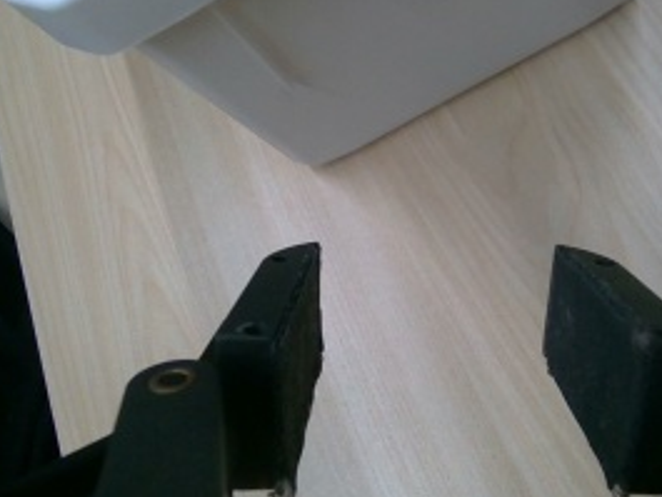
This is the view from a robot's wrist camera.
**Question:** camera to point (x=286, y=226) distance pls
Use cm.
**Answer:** 24.2

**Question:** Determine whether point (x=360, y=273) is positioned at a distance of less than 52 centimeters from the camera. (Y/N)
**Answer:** Y

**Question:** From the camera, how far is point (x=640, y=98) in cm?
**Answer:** 19.5

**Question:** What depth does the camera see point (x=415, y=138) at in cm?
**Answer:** 22.7

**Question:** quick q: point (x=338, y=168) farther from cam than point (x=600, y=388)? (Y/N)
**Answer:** Y

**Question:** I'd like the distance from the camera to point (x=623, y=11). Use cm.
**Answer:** 20.4

